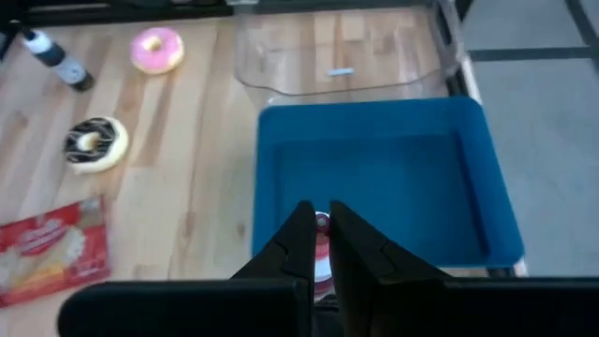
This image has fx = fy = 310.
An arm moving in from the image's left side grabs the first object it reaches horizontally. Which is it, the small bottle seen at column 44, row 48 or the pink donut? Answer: The small bottle
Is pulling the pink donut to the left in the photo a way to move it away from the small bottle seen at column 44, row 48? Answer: No
